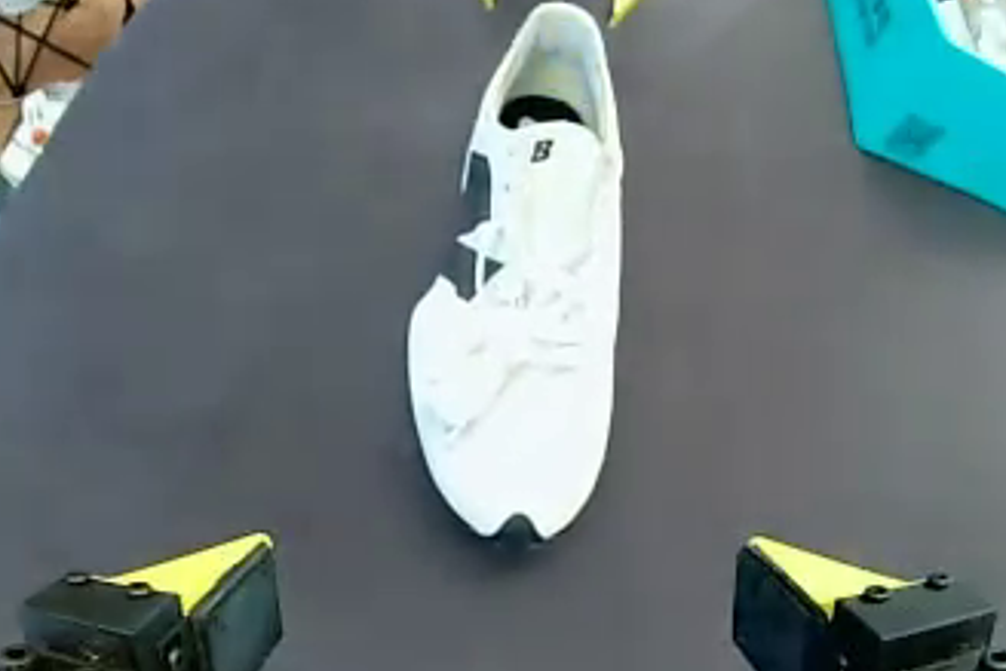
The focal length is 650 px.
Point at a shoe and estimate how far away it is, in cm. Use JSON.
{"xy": [510, 341], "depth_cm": 29.6}
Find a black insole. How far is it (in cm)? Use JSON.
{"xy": [538, 105], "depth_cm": 37.2}
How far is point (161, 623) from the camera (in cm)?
6.7
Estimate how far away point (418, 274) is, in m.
0.388
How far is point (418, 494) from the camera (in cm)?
33.5
